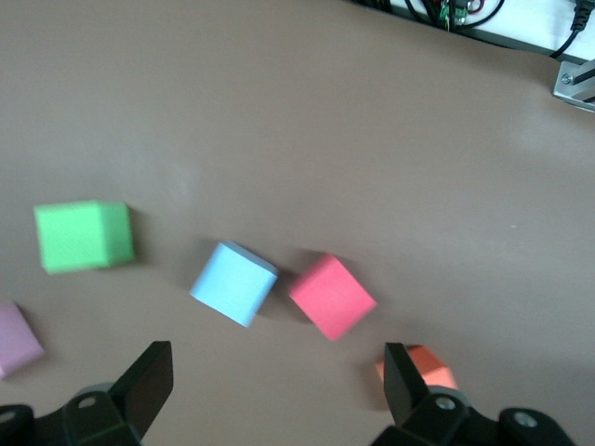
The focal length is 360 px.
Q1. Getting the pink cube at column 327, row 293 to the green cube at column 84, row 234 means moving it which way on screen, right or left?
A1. left

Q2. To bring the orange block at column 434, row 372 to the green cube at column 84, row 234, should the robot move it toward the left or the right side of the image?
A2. left

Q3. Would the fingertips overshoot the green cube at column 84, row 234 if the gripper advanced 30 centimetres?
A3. Yes

